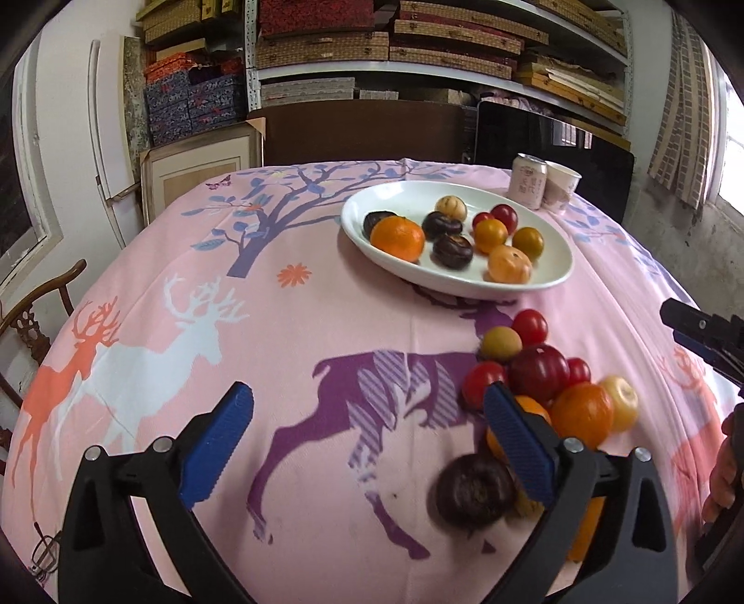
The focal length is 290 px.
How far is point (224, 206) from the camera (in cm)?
39.5
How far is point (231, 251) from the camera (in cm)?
29.2
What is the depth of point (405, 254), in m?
0.23
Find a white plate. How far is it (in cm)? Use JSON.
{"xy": [412, 200], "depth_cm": 36.1}
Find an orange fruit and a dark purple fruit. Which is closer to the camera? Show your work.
Orange fruit: at (396, 235), depth ≈ 23.1 cm
Dark purple fruit: at (474, 494), depth ≈ 10.4 cm
Depths: 10.4 < 23.1
Closer: dark purple fruit
